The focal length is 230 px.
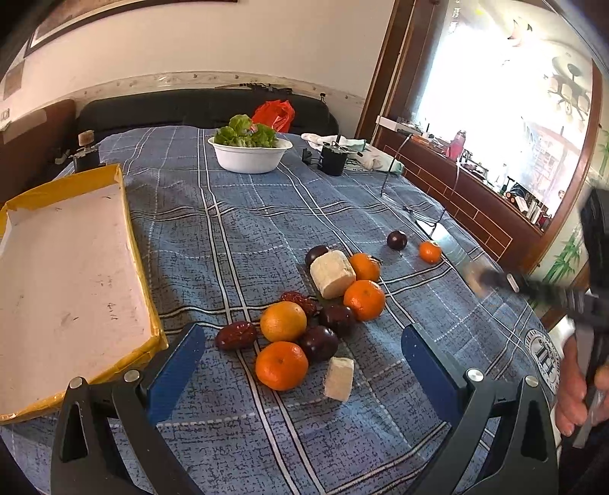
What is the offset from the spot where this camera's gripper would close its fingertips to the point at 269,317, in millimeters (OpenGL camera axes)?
(-23, -7, -26)

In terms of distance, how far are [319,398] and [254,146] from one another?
1.282 ft

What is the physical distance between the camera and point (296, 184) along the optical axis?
1.266 ft

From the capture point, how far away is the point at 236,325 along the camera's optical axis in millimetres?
158

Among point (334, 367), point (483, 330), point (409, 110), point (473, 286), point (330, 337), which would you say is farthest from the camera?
point (409, 110)

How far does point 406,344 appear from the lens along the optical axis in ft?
0.320

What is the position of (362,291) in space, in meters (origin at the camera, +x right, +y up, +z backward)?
(0.051, -0.031, -0.196)

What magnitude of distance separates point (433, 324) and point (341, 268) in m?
0.121

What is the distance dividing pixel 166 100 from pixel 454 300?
1668 mm

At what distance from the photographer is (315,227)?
0.982 feet

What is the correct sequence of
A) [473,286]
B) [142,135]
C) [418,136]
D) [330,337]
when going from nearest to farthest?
[330,337], [473,286], [142,135], [418,136]

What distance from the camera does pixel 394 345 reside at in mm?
184

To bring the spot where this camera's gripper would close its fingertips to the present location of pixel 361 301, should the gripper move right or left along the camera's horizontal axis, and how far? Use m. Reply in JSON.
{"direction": "right", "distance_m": 0.049}

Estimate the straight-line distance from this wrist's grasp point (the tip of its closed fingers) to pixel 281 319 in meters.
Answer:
0.030

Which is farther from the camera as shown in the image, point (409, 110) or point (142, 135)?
point (409, 110)

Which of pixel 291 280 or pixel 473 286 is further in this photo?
pixel 473 286

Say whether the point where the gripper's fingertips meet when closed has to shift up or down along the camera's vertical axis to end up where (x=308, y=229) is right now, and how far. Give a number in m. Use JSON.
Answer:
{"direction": "up", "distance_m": 0.069}

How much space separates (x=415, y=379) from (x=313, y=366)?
0.087 m

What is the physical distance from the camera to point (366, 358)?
17.0 cm

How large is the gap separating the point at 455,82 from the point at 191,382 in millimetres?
2009

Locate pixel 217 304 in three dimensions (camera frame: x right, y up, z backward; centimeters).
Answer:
(-7.1, -3.9, -18.0)

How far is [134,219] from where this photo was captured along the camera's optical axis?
0.225 meters

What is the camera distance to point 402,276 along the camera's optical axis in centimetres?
26.6

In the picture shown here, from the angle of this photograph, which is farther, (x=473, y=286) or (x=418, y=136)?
(x=418, y=136)

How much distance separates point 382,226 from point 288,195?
0.505 ft

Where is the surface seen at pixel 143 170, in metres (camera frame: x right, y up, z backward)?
(-0.280, 0.151, -0.320)

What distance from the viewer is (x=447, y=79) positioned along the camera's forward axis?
1.091 metres
